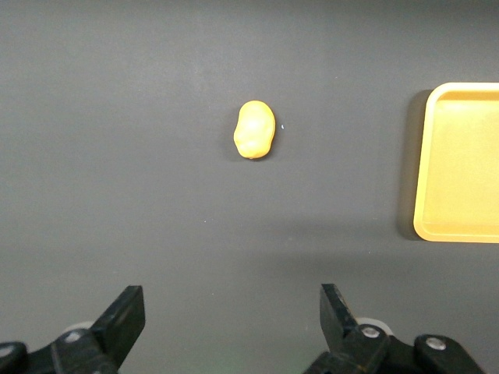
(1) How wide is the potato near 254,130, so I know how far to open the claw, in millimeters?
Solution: That'd be about 65 mm.
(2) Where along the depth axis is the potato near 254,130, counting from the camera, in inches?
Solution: The depth is 19.0 in.
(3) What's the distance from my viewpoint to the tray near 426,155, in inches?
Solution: Around 19.5 in.
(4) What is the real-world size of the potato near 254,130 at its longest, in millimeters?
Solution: It measures roughly 94 mm.
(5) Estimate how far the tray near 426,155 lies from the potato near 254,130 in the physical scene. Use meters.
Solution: approx 0.287 m
